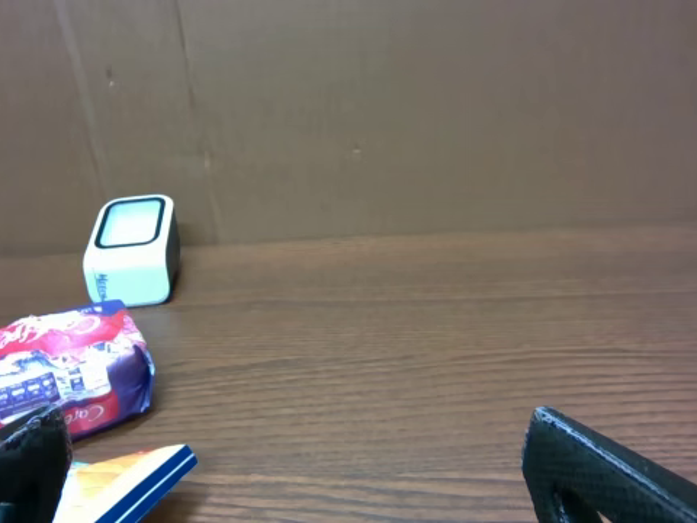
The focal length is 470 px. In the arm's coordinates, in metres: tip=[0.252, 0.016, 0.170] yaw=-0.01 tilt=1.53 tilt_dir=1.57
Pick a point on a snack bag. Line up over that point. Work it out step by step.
Snack bag: at (67, 358)
Spot straight below the gripper: below the picture
Error right in the picture ≈ -0.169 m
Error up in the picture ≈ 0.189 m
Picture right, in the arm's axes = (cos(yaw), sin(yaw)) = (cos(-0.01), sin(-0.01)) = (1.000, -0.010)
Picture up, in the arm's axes = (-sin(yaw), cos(yaw)) = (0.010, 1.000)
Move = error right × picture right + error up × picture up = -0.169 × (1.000, -0.010) + 0.189 × (0.010, 1.000) = (-0.167, 0.191) m
Target = tip + move = (0.252, 0.016) + (-0.167, 0.191) = (0.085, 0.207) m
Length of the move = √((-0.167)² + 0.191²) = 0.254 m
Lined up already (within 0.02 m)? 0.254 ≥ 0.02, so no
